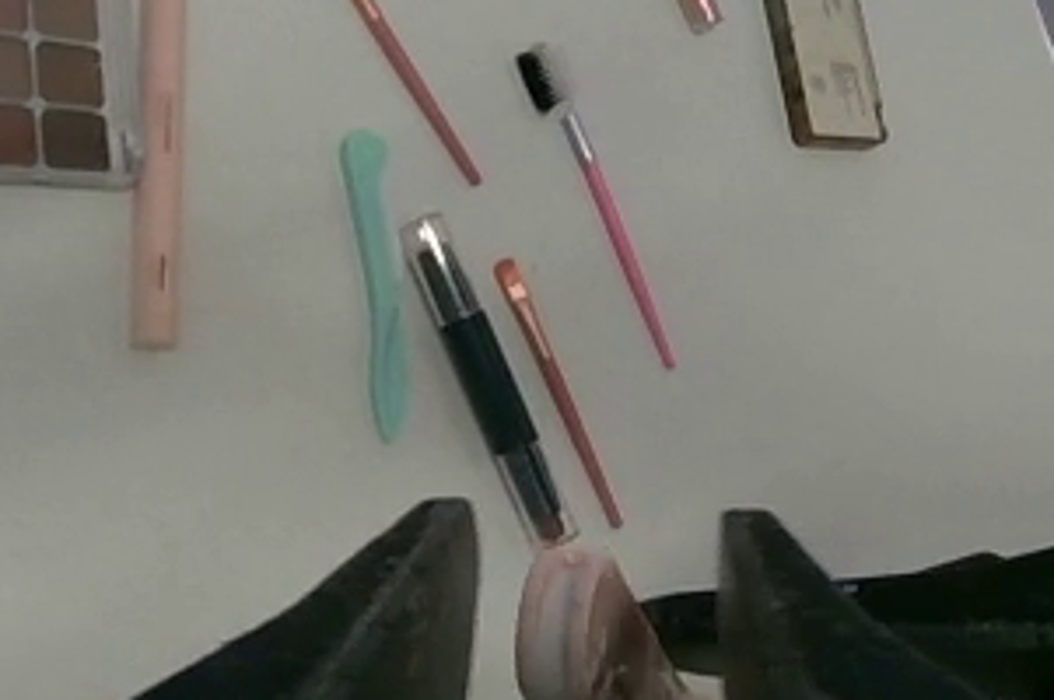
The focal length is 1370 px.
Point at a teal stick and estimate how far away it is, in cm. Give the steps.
Pixel: (379, 278)
Edges: (360, 130), (398, 435)
Apparent size = √((398 − 360)² + (435 − 130)²) = 307 px
True size ≈ 10.4 cm
Depth = focal length × true size ÷ apparent size = 1370 × 10.4 ÷ 307 = 46.4 cm
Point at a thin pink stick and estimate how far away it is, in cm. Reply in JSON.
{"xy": [397, 57], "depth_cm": 47.8}
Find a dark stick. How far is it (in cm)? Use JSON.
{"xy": [477, 372], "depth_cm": 46.6}
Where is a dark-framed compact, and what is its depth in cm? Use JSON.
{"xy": [810, 8], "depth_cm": 61.4}
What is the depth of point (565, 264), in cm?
51.0
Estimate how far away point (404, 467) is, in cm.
45.1
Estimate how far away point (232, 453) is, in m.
0.416
